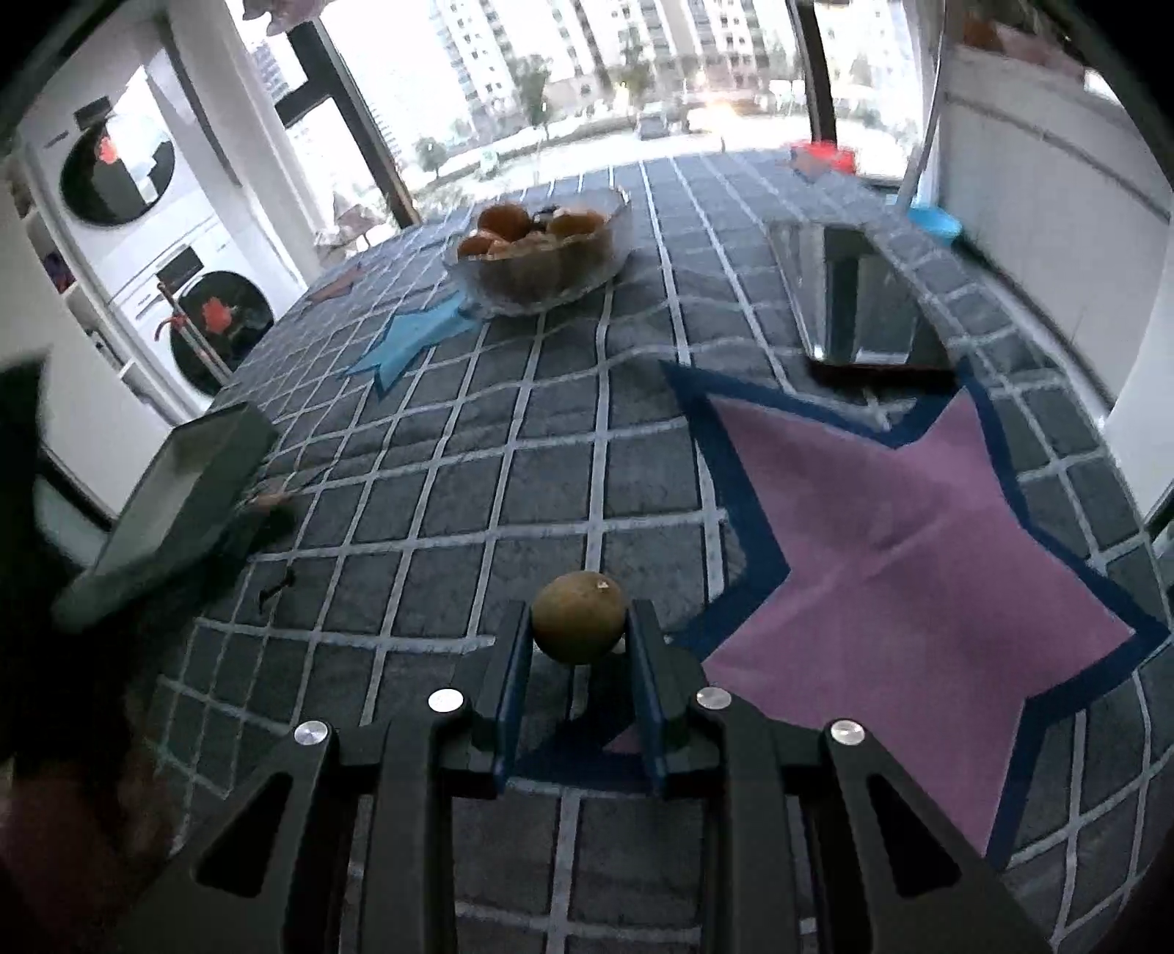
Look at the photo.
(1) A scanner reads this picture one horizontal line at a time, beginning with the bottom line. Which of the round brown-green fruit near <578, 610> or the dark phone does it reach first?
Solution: The round brown-green fruit
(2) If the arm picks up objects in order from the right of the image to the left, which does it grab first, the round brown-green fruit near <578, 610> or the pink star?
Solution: The pink star
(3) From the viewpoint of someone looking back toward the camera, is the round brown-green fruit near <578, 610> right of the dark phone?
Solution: Yes
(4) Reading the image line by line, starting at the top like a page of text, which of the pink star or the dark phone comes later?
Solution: The pink star
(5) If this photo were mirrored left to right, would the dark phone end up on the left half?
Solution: Yes
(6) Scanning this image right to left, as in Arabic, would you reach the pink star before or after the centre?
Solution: Before
